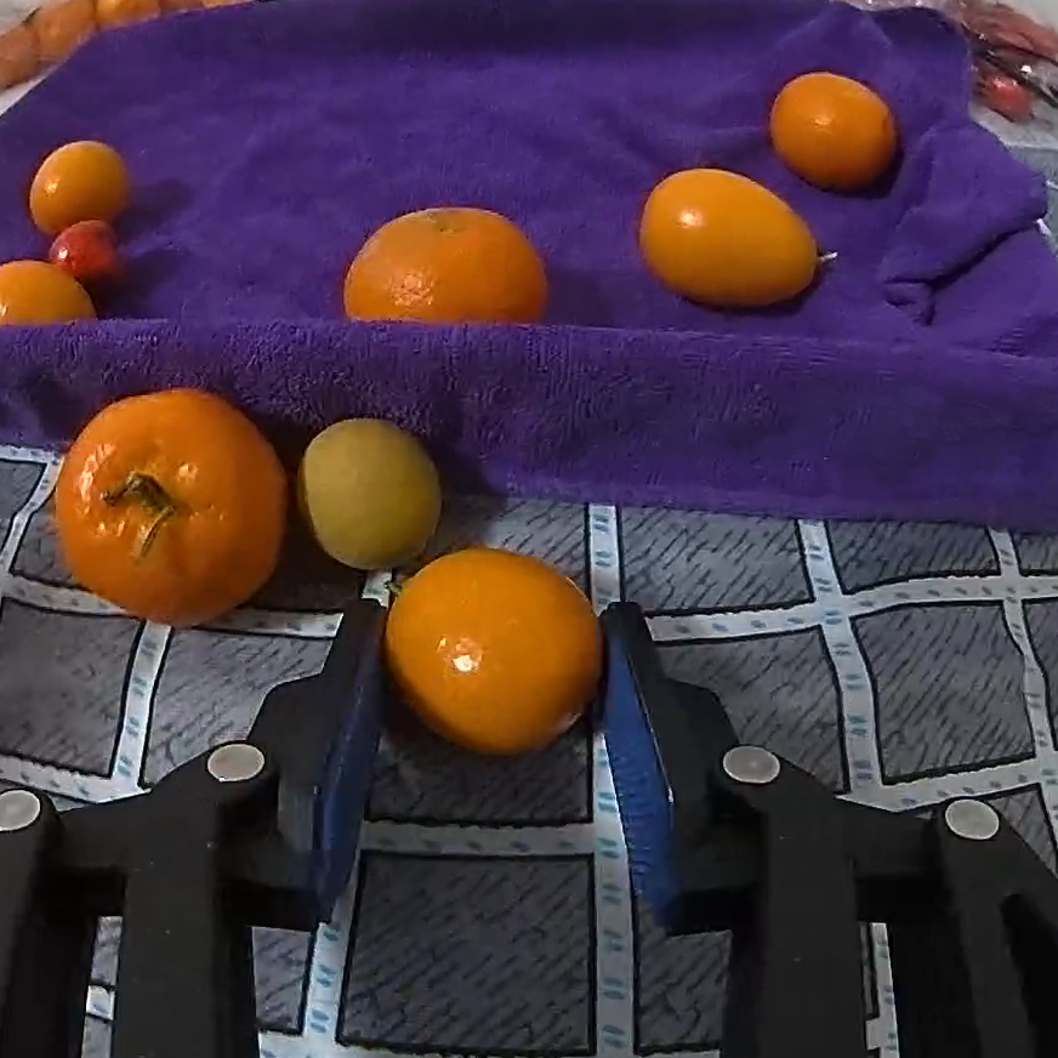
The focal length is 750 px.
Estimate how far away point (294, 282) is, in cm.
18.6
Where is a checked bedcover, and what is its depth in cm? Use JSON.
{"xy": [845, 700], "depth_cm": 11.2}
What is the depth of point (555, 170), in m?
0.212
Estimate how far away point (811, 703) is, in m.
0.113
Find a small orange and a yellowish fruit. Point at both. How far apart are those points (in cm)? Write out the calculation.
Small orange: at (495, 652), depth ≈ 10.1 cm
Yellowish fruit: at (371, 494), depth ≈ 12.5 cm
Difference in the image plane ≈ 2.9 cm
Depth difference = 12.5 - 10.1 = 2.4 cm
Distance = √(difference in the image plane² + depth difference²) = √(2.9² + 2.4²) = 3.8 cm
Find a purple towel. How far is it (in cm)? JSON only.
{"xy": [481, 94], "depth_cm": 24.9}
